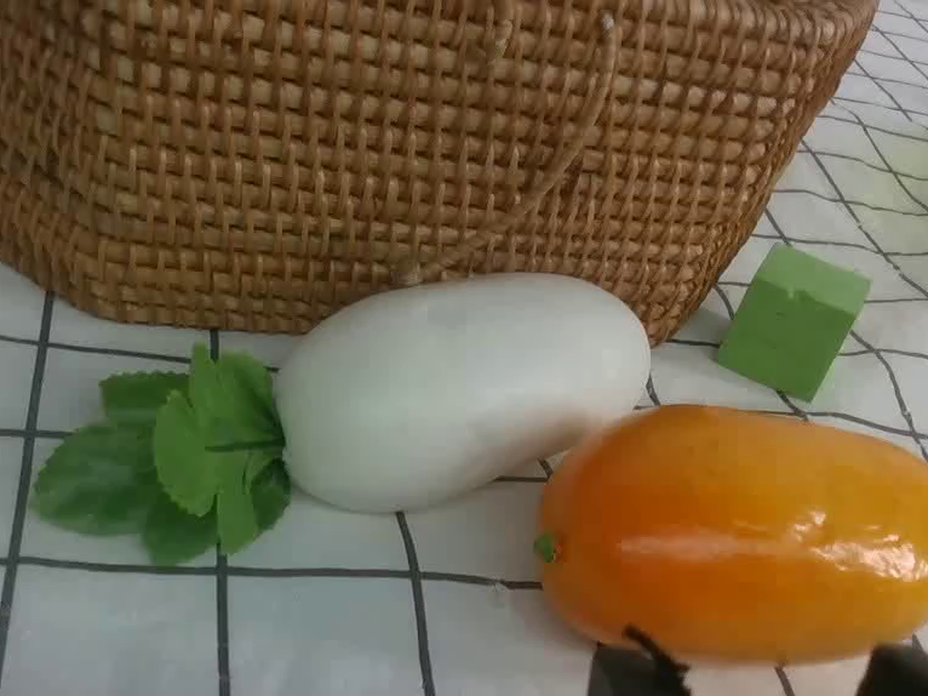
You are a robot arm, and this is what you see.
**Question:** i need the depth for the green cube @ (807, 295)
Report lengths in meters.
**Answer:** around 0.361 m

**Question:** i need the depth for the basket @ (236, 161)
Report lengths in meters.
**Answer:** around 0.301 m

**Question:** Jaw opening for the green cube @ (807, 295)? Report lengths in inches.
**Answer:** around 1.3 in

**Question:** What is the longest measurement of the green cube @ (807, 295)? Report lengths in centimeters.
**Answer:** around 4.7 cm

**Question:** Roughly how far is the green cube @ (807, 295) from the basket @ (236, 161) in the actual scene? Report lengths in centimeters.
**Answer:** around 19.4 cm

